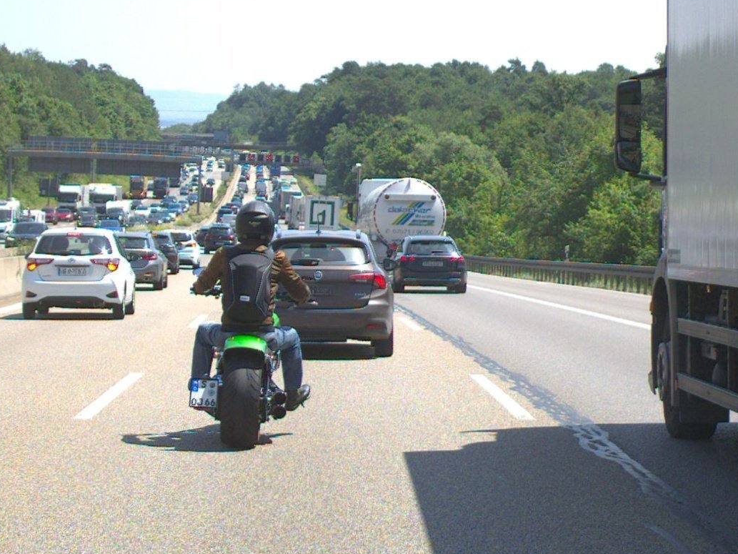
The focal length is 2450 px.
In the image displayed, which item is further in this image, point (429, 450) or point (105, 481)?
point (429, 450)

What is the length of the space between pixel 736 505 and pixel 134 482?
3527 millimetres

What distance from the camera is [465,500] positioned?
13471mm

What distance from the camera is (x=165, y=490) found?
13.9 meters

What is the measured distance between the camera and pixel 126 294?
39312mm

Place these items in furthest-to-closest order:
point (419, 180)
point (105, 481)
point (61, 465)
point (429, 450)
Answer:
1. point (419, 180)
2. point (429, 450)
3. point (61, 465)
4. point (105, 481)

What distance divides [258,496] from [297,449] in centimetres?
282

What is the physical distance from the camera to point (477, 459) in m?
15.9

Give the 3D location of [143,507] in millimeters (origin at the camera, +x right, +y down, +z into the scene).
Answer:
(-1199, 1218, 13076)

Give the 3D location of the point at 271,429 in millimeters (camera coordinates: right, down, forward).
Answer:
(-629, 969, 15701)

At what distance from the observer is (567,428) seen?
18.2 meters

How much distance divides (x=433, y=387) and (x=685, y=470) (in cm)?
759

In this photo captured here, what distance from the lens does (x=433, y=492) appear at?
14.0 meters

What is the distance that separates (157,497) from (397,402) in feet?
24.3

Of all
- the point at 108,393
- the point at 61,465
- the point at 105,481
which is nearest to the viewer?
the point at 105,481

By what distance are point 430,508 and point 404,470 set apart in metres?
2.03

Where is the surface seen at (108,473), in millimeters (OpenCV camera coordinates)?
(-1571, 1175, 14778)

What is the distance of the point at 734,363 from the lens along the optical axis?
52.5 feet

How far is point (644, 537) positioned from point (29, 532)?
3.00 m

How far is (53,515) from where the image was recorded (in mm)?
12738

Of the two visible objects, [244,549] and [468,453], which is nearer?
[244,549]

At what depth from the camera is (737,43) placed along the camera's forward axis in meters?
14.7

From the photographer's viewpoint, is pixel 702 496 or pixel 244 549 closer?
pixel 244 549
